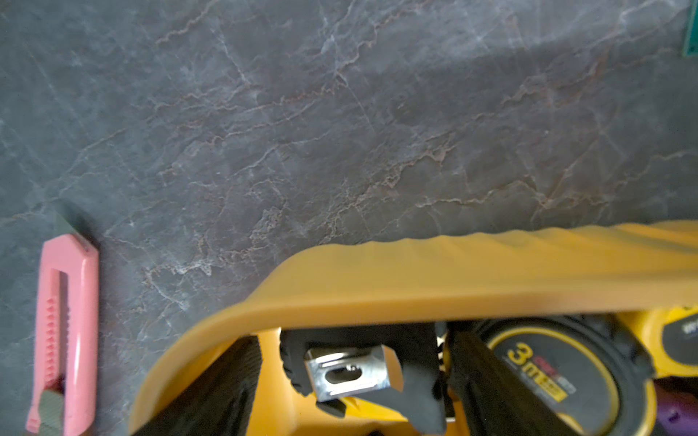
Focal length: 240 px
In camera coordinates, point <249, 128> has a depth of 0.107 m.
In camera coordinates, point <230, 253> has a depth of 0.120 m.
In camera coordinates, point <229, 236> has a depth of 0.118 m.
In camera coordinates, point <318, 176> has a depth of 0.110 m.
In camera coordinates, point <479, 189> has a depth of 0.109 m.
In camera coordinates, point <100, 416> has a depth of 0.146 m.
